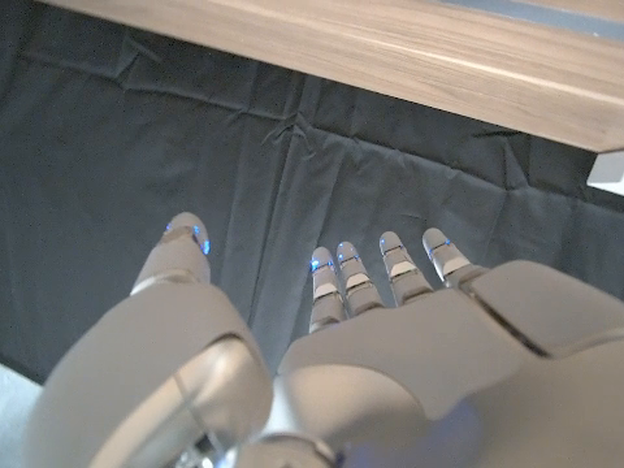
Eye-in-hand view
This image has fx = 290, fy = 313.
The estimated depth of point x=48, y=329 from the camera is 780 millimetres.
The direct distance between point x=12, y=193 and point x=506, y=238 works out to 1110 millimetres.
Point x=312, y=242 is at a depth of 565 millimetres.
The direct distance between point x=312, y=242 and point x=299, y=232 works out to 32 millimetres.
